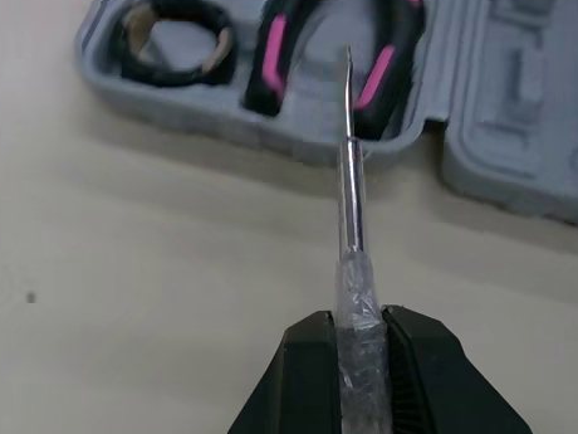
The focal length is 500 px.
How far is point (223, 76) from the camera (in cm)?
16.6
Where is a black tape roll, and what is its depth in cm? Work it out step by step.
Location: (185, 6)
Endpoints: (111, 39), (235, 39)
Apparent size = 235 - 111 = 124 px
True size ≈ 4.2 cm
Depth = focal length * true size / apparent size = 500 * 4.2 / 124 = 16.9 cm
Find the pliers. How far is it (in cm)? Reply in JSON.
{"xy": [293, 0], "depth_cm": 17.6}
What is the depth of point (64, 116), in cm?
17.3
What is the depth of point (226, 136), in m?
0.171
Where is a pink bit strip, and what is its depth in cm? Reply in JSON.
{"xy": [270, 76], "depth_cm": 16.2}
